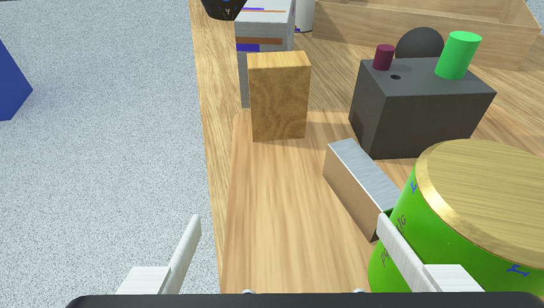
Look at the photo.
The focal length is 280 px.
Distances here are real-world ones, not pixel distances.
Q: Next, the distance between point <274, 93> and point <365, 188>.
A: 13 cm
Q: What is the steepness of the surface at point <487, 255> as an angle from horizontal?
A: 89°
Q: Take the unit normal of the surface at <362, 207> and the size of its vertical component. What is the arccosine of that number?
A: 90°
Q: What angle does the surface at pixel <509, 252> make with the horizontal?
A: 45°
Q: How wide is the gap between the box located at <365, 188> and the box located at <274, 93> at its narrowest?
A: 6 cm
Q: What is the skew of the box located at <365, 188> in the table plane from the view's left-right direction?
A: 70°
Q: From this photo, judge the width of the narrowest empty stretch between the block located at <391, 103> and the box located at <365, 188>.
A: 3 cm
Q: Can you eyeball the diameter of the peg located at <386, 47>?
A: 2 cm
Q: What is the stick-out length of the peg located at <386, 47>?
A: 2 cm
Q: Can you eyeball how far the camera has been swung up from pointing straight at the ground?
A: 48°
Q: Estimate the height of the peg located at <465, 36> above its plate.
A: 4 cm
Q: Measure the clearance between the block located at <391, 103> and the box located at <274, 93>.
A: 6 cm
